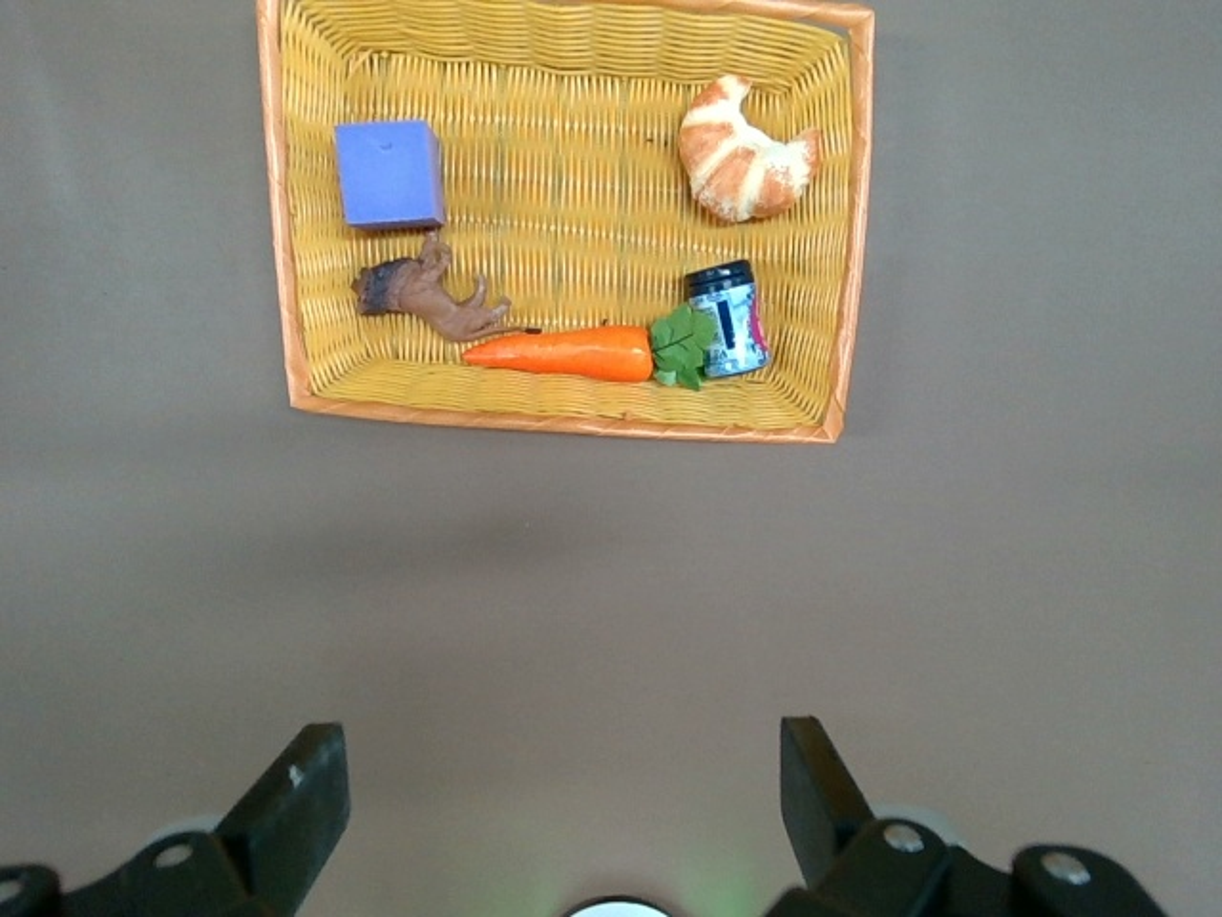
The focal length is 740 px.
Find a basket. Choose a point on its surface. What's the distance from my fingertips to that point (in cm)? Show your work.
Where the fingertips would meet: pixel (566, 730), depth ≈ 16.4 cm
Basket: pixel (554, 100), depth ≈ 53.3 cm
Forward = object depth − fingertip depth = 53.3 − 16.4 = 36.9 cm
Right of the fingertips ≈ -3.3 cm
Down from the fingertips ≈ -32.2 cm
Distance = √(forward² + right² + down²) = √(36.9² + (-3.3)² + (-32.2)²) = 49.1 cm
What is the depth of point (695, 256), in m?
0.56
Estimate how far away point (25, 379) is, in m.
0.57
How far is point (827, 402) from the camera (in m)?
0.54
